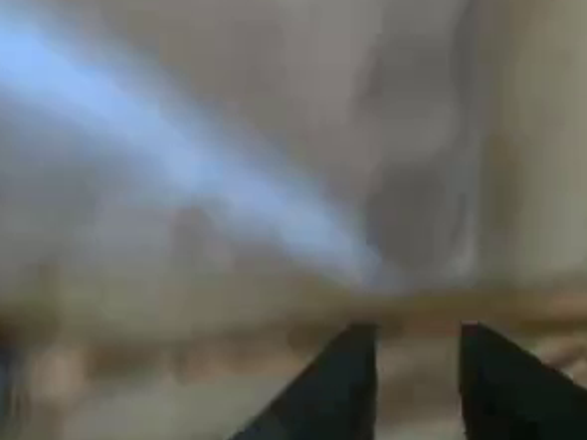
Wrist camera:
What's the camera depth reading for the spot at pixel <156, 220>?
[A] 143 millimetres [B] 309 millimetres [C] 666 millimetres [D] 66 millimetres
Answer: A
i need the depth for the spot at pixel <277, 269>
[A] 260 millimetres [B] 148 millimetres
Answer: B
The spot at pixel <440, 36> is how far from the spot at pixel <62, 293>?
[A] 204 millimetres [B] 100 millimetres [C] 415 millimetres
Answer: B
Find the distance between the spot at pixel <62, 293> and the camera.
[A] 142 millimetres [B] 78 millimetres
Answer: A
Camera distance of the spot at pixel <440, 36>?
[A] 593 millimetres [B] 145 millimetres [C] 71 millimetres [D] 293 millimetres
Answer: B
